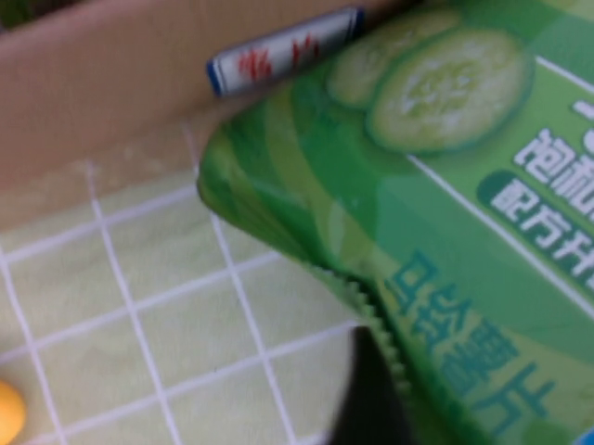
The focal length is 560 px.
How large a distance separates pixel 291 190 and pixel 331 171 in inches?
0.42

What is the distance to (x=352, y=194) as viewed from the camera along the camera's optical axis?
0.394 feet

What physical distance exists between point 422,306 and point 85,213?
19.5 centimetres

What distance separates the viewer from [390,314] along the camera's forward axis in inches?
4.26

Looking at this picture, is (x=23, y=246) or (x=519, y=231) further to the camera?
(x=23, y=246)

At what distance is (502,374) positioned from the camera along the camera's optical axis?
0.310ft

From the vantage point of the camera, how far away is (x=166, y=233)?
255 millimetres

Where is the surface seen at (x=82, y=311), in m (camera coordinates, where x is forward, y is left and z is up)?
(0.255, 0.096, -0.037)

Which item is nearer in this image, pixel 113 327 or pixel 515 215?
pixel 515 215

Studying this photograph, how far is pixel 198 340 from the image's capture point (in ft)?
0.828

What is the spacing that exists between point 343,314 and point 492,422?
0.514ft

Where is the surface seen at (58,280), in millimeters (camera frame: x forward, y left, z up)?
(256, 107, -23)

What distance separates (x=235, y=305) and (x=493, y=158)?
164mm

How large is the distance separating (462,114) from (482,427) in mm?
62

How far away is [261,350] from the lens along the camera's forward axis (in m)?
0.251

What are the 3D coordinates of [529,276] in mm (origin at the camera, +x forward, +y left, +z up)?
(99, -41, -8)

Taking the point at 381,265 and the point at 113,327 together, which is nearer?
the point at 381,265

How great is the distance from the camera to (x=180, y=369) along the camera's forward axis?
25.2 centimetres

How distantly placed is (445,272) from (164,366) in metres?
0.179

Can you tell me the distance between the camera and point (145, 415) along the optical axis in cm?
25.1

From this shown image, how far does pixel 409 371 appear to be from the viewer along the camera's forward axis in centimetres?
10.6
